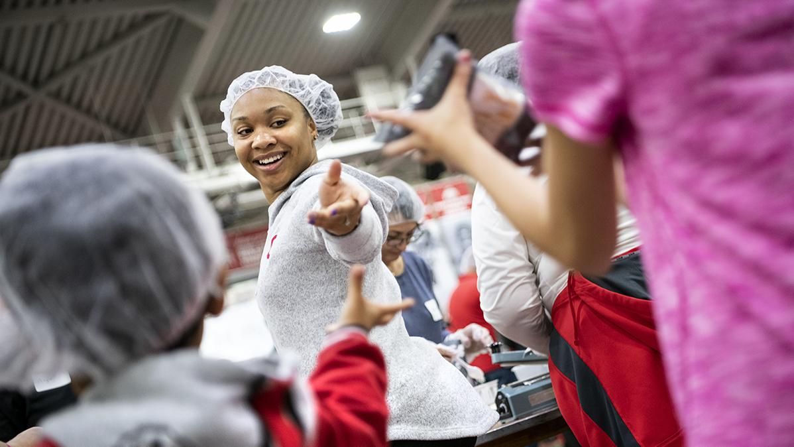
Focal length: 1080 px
Of the gray hoodie at (322, 294) and the blue shirt at (421, 294), the lower depth value goes to the gray hoodie.
The spot at (315, 308) appears at a camera distance of eight feet.
From the viewpoint of this photo, the white long-sleeve shirt at (522, 272) is nine feet away.
